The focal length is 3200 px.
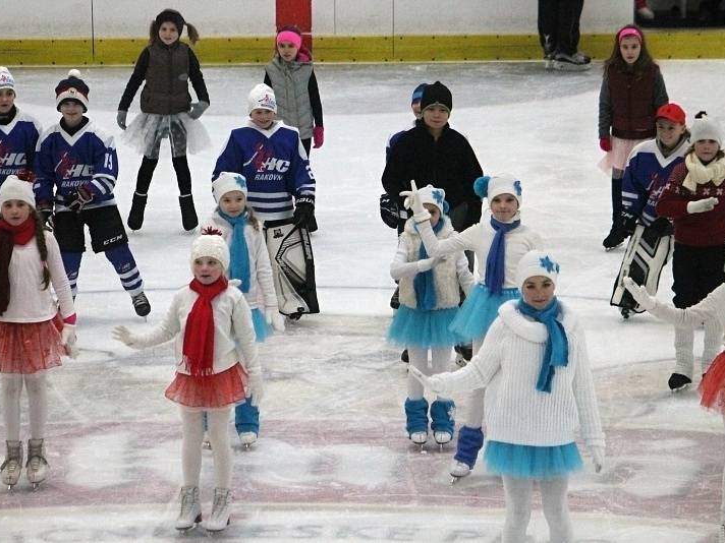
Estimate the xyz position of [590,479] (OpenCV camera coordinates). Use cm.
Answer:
(103, 94, 1446)

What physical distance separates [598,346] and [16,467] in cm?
544

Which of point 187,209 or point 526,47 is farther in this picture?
point 526,47

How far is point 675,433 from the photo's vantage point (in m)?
15.7

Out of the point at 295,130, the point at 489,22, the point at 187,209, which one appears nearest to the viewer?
the point at 295,130

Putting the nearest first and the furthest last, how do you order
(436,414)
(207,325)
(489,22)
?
(207,325), (436,414), (489,22)

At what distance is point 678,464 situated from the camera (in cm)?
1487

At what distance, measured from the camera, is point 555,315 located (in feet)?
38.4

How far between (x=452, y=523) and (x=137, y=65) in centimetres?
1168

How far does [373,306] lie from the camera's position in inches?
821

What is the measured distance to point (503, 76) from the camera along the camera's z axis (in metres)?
37.9

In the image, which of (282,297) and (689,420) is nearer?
(689,420)

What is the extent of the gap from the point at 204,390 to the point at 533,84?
77.8 ft

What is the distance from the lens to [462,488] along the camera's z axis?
14283 mm

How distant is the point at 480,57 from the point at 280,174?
21.7m

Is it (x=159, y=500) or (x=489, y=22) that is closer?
(x=159, y=500)

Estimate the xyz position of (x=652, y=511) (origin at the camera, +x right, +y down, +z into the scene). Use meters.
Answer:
(1.24, 1.03, 13.70)

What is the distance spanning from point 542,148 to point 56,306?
629 inches

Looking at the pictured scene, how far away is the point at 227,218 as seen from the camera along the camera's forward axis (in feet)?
50.6

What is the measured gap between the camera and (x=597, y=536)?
43.2 ft

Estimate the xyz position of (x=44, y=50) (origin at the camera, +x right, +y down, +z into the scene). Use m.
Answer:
(-3.97, -2.76, 39.89)

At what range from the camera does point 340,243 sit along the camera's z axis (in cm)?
2423

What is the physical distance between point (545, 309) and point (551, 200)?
15065 millimetres
